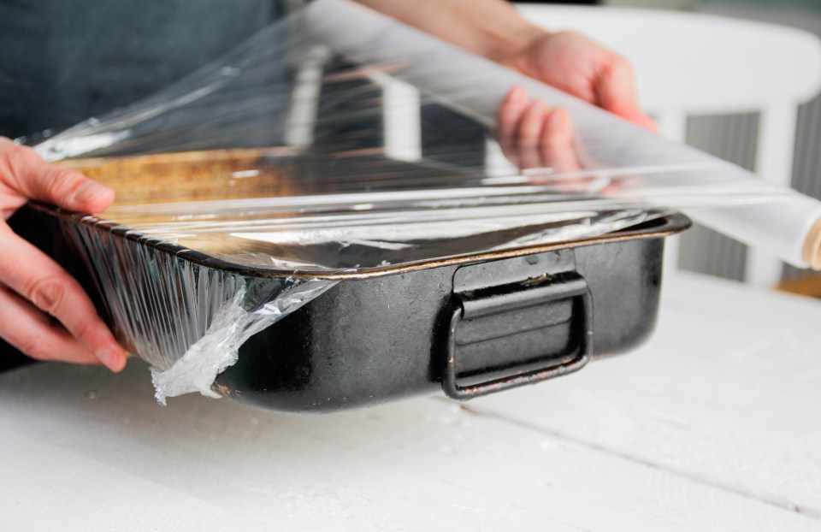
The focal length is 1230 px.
The distance from the camera to the point at (527, 47) is 1044 mm.
The distance from the camera to the black baking tray @ (428, 316) is 715 mm.
The distance from the camera to the point at (491, 446) is 824 mm.
